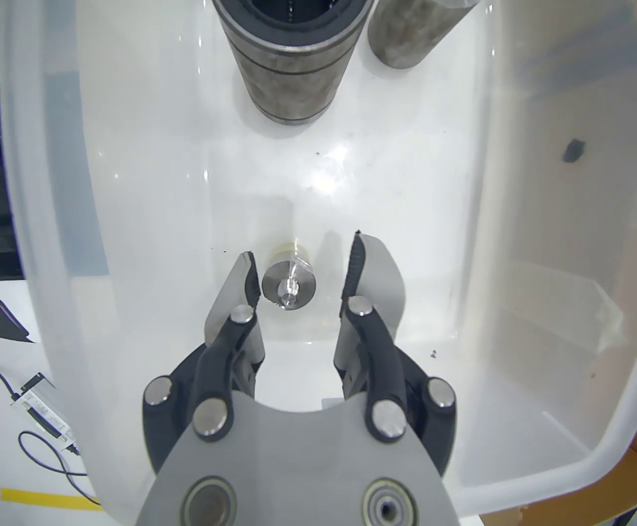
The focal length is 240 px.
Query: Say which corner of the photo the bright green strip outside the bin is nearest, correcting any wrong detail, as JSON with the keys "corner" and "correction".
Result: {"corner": "bottom left", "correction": "The strip is yellow, not green."}
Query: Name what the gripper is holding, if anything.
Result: Nothing, its jaws are open
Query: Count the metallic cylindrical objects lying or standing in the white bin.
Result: There are three metallic cylindrical objects in the bin.
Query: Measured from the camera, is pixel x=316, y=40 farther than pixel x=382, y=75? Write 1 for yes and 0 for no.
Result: 0
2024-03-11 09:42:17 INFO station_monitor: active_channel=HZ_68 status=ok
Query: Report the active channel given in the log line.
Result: HZ_68
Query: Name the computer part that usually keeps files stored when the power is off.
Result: The storage drive (SSD or hard disk)
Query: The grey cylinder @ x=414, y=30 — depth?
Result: 9.7 cm
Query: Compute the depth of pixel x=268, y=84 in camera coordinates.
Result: 8.7 cm
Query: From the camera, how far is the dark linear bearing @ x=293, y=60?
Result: 7.2 cm
